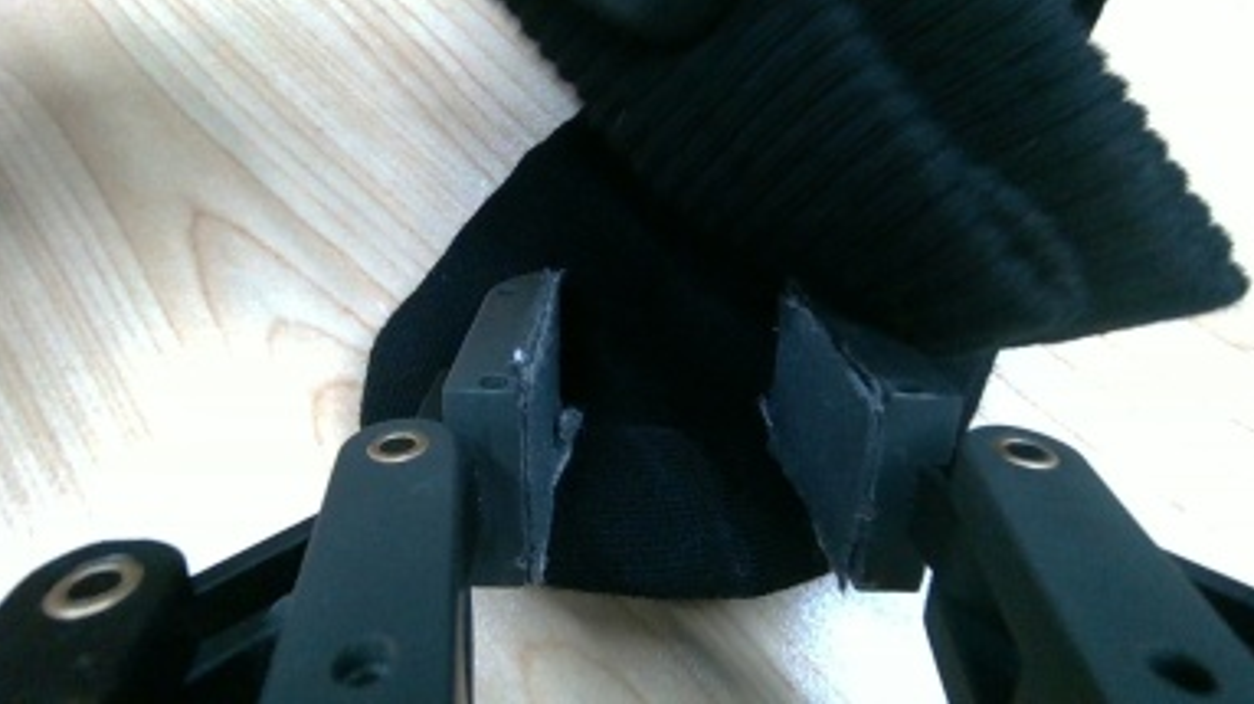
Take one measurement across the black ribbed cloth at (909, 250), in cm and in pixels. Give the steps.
Actual size ≈ 9.7 cm
Opposite edges: (428, 279), (1219, 232)
Size in the image = √((1219 - 428)² + (279 - 232)²) = 792 px
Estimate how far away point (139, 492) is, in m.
0.103
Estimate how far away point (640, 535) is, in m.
0.089
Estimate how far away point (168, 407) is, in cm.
11.0
